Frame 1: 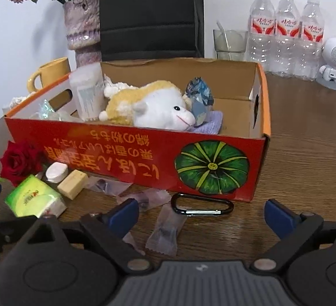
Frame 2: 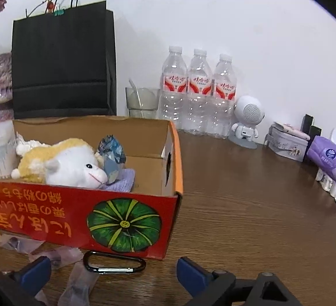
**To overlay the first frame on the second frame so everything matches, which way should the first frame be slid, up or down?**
Down

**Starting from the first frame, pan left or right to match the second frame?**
Right

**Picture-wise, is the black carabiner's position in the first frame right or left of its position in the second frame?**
Right

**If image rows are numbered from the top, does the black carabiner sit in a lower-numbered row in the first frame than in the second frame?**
Yes

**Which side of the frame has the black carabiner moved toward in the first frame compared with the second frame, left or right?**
Right

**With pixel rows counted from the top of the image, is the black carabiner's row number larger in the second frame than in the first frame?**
Yes

